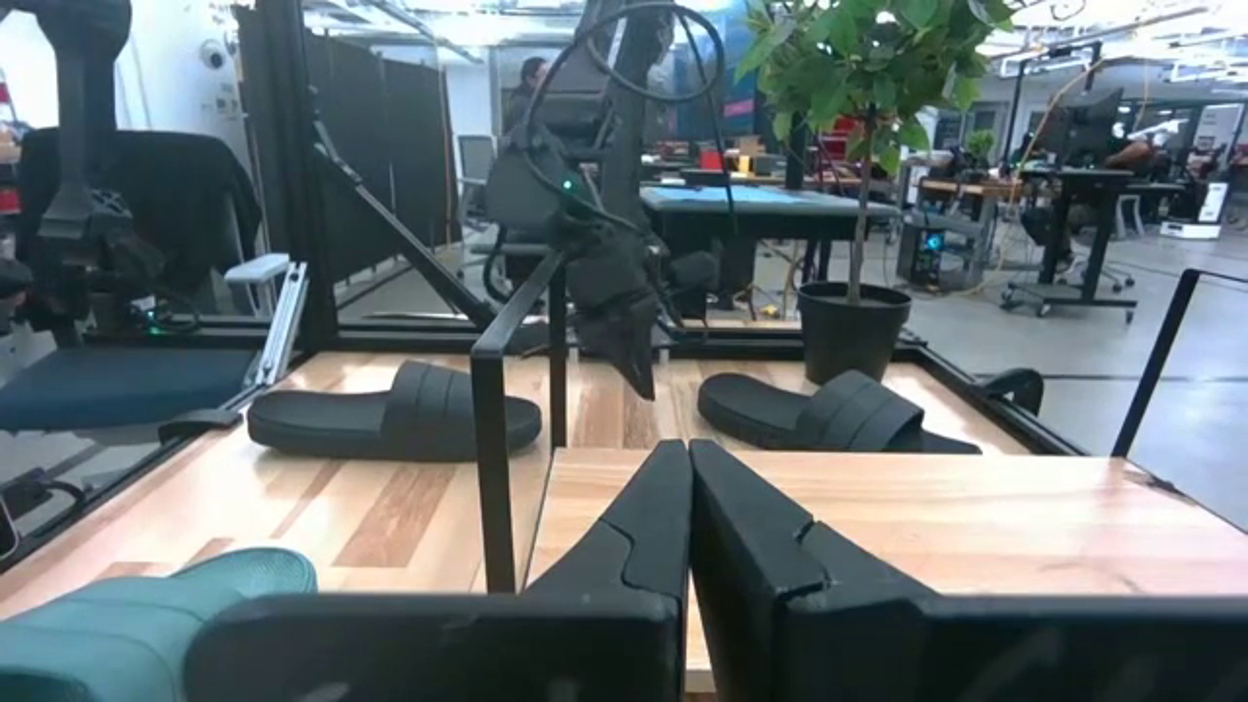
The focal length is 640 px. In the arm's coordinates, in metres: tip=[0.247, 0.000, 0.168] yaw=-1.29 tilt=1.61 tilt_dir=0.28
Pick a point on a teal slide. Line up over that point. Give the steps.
Teal slide: pixel (92, 650)
Spot straight below the gripper: below the image
Error right in the image ≈ -0.200 m
Error up in the image ≈ 0.090 m
Image right, in the arm's axes = (cos(yaw), sin(yaw)) = (cos(-1.29), sin(-1.29)) = (0.277, -0.961)
Image up, in the arm's axes = (-sin(yaw), cos(yaw)) = (0.961, 0.277)
Move = error right × image right + error up × image up = -0.200 × (0.277, -0.961) + 0.090 × (0.961, 0.277) = (0.031, 0.217) m
New position = tip + move = (0.247, 0.000) + (0.031, 0.217) = (0.278, 0.217) m
Distance to move = √(0.031² + 0.217²) = 0.219 m
Lined up to begin with (within 0.02 m)? 0.219 ≥ 0.02, so no
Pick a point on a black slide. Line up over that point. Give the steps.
Black slide: pixel (855, 418)
Spot straight below the gripper: below the image
Error right in the image ≈ 0.177 m
Error up in the image ≈ 0.352 m
Image right, in the arm's axes = (cos(yaw), sin(yaw)) = (cos(-1.29), sin(-1.29)) = (0.277, -0.961)
Image up, in the arm's axes = (-sin(yaw), cos(yaw)) = (0.961, 0.277)
Move = error right × image right + error up × image up = 0.177 × (0.277, -0.961) + 0.352 × (0.961, 0.277) = (0.387, -0.073) m
New position = tip + move = (0.247, 0.000) + (0.387, -0.073) = (0.634, -0.073) m
Distance to move = √(0.387² + (-0.073)²) = 0.394 m
Lined up to begin with (within 0.02 m)? 0.394 ≥ 0.02, so no
